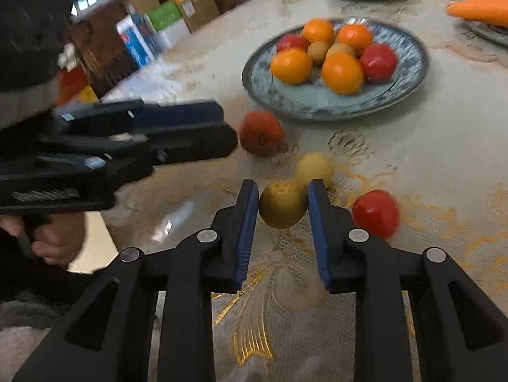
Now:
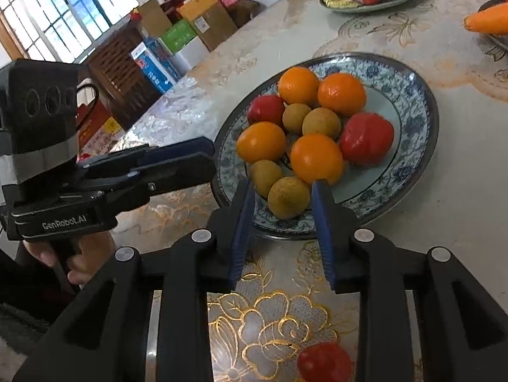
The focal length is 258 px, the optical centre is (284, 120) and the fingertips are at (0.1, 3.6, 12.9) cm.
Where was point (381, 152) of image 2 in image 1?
[390, 70]
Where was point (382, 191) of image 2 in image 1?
[391, 96]
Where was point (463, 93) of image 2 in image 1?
[442, 52]
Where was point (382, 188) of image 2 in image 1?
[391, 94]
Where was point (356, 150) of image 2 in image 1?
[373, 66]
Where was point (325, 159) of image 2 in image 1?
[351, 67]
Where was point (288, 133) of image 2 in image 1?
[314, 61]
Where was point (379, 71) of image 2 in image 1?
[380, 32]
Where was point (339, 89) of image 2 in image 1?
[355, 32]
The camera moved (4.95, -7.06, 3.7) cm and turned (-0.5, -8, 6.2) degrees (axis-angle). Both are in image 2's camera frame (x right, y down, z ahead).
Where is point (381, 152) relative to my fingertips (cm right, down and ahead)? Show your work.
Same point in image 1: (390, 70)
Lens distortion: too large to triangulate
Depth: about 13.9 cm
Right of the camera: about 5.5 cm
Down from the camera: about 1.8 cm
From the fingertips = (right, down, depth) - fingertips = (5.5, 1.8, 13.9) - (0.1, 3.6, 12.9) = (5.4, -1.8, 1.0) cm
Is that point where the fingertips would close? no
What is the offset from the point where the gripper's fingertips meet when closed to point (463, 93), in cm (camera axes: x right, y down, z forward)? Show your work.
Same point in image 1: (442, 52)
Lens distortion: too large to triangulate
Depth: about 16.6 cm
Right of the camera: about 13.9 cm
Down from the camera: about -2.1 cm
From the fingertips = (right, down, depth) - fingertips = (13.9, -2.1, 16.6) - (0.1, 3.6, 12.9) = (13.8, -5.7, 3.7) cm
Is that point where the fingertips would close? no
